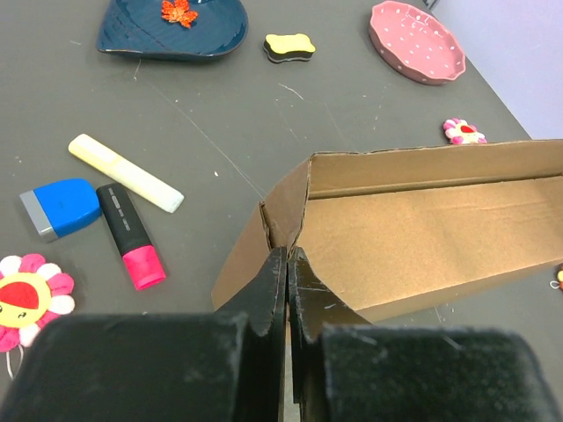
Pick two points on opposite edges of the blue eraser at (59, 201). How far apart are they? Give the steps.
Actual size ≈ 4.6 cm
Edge pixels: (52, 183), (72, 232)
Size in the image = √((72 − 52)² + (232 − 183)²) = 53 px
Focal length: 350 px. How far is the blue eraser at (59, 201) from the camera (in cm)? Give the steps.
Depth = focal length × actual size ÷ size in the image = 350 × 4.6 ÷ 53 = 30.4 cm
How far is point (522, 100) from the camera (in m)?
0.665
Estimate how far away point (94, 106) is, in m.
0.366
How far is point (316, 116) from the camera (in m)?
0.468
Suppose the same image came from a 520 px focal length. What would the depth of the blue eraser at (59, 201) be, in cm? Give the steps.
Depth = focal length × actual size ÷ size in the image = 520 × 4.6 ÷ 53 = 45.1 cm
